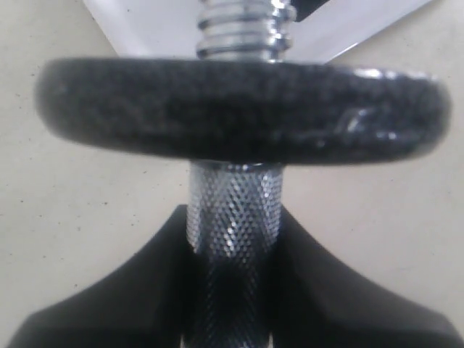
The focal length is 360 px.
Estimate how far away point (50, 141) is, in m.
0.218
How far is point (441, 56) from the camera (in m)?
0.259
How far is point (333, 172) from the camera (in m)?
0.223
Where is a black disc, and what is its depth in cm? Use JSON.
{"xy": [234, 112], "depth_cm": 7.1}
